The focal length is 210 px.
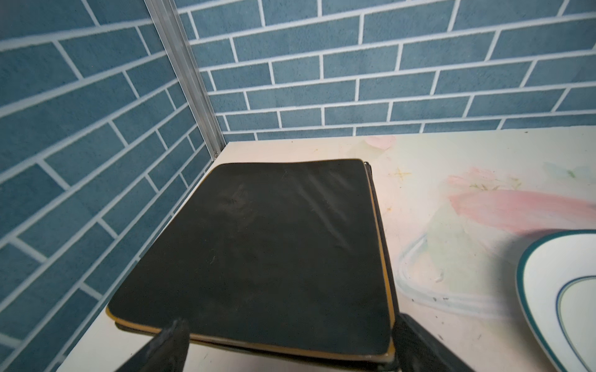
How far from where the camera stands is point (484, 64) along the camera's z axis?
0.32 meters

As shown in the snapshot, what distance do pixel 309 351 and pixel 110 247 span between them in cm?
30.8

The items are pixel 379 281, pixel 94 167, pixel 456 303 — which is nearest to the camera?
pixel 379 281

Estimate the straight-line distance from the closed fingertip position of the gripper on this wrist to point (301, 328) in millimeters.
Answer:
50

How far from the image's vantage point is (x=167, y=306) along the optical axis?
6.41 inches

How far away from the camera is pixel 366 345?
0.403ft

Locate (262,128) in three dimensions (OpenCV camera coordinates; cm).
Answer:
(-6.3, -15.6, 47.0)

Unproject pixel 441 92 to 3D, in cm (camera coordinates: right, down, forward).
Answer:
(26.1, -17.8, 35.8)

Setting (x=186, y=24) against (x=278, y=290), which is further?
(x=186, y=24)

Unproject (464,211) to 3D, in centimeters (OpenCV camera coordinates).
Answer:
(20.6, 0.9, 24.5)

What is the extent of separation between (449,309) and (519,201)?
172mm

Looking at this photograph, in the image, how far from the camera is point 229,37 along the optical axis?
37.1cm

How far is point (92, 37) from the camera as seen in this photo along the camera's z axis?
0.27m

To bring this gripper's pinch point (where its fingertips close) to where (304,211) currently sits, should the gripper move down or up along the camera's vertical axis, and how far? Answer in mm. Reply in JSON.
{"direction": "up", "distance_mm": 42}

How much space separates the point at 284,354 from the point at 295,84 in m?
0.40

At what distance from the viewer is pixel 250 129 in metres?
0.48

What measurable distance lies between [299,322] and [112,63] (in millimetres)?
394

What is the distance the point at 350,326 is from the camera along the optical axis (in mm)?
132

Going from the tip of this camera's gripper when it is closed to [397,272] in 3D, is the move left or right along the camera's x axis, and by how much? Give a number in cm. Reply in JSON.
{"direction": "right", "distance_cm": 10.8}

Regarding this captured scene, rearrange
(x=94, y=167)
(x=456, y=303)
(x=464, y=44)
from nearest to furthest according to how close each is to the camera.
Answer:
1. (x=456, y=303)
2. (x=94, y=167)
3. (x=464, y=44)

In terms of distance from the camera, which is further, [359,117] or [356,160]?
[359,117]

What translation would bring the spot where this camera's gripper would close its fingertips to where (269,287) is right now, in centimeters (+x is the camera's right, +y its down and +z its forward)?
(-1.5, 1.0, 6.7)

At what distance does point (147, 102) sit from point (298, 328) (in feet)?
1.30

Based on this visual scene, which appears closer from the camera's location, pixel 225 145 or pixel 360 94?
pixel 360 94

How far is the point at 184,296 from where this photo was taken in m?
0.17

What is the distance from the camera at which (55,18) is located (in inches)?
9.28

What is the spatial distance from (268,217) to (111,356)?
0.617 feet
